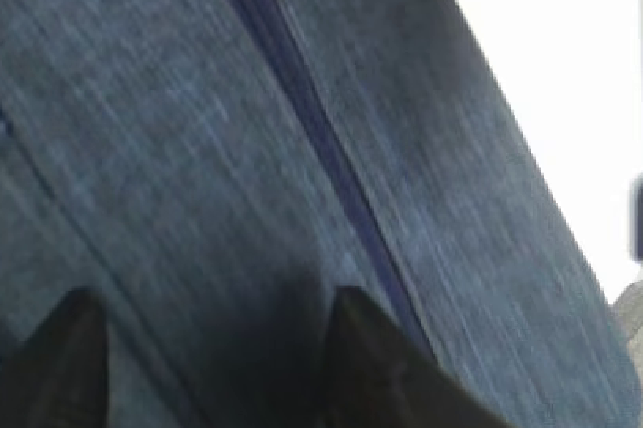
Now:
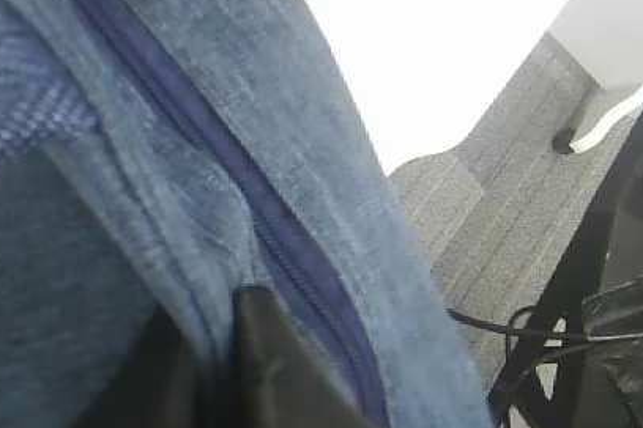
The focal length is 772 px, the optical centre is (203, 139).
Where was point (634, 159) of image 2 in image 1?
out of view
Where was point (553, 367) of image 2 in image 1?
out of view
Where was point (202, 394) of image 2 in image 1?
on the gripper
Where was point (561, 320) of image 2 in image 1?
out of view
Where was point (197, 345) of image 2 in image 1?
on the gripper
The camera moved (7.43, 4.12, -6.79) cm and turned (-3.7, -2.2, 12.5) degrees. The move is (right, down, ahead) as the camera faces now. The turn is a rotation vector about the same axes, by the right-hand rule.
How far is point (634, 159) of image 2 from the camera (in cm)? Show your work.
In image 1: out of view, so can't triangulate
Depth ~ 52.4 cm
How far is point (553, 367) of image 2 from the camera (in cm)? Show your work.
In image 1: out of view, so can't triangulate
Depth ~ 53.0 cm
